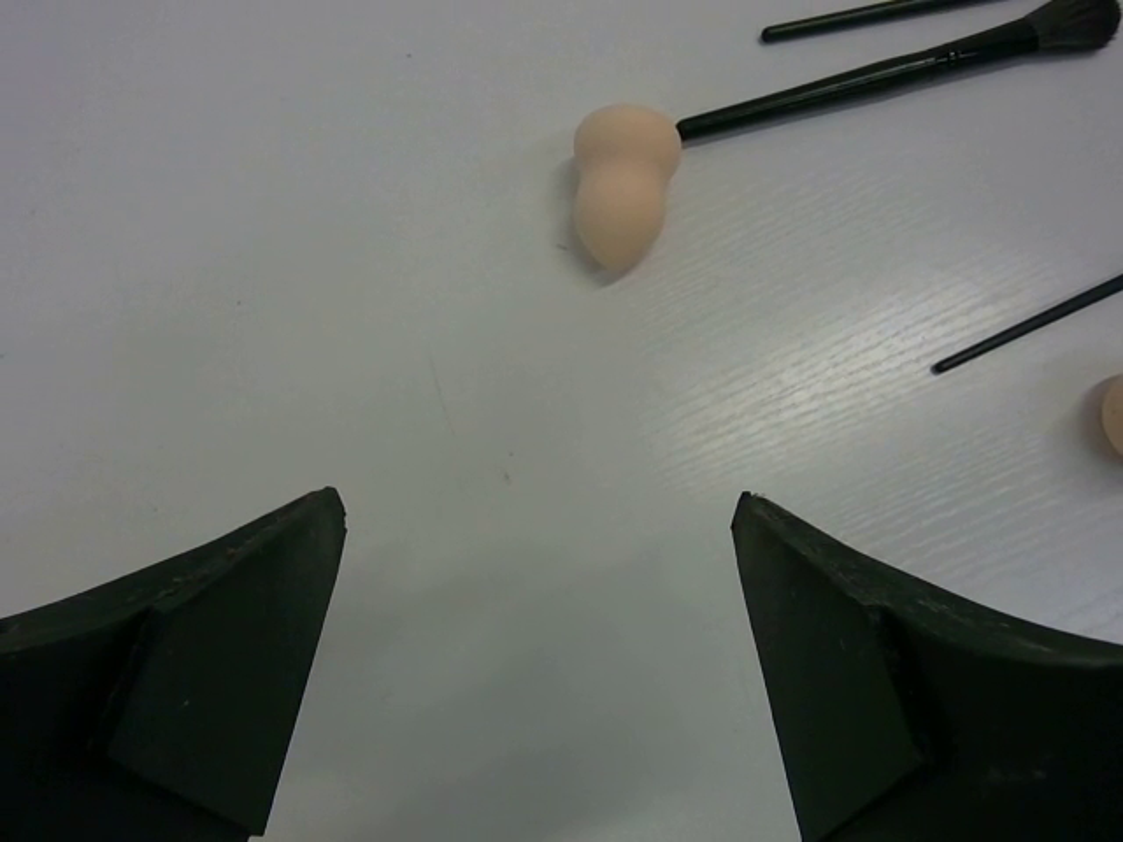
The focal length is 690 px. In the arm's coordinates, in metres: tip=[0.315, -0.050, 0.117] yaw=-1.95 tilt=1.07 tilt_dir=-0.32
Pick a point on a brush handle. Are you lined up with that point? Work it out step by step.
Brush handle: pixel (1011, 39)
Spot straight below the gripper: (582, 527)
Offset right in the image ~ 0.170 m
Offset up in the image ~ 0.182 m
Image right, in the arm's axes = (cos(yaw), sin(yaw)) = (cos(-1.95), sin(-1.95)) = (-0.370, -0.929)
Image up, in the arm's axes = (-sin(yaw), cos(yaw)) = (0.929, -0.370)
Move = offset right * image right + offset up * image up = 0.170 * (-0.370, -0.929) + 0.182 * (0.929, -0.370) = (0.106, -0.225) m
New position = tip + move = (0.315, -0.050) + (0.106, -0.225) = (0.421, -0.275) m
Length of the move = sqrt(0.106**2 + (-0.225)**2) = 0.249 m
Lined up (within 0.02 m)? 0.249 >= 0.02, so no
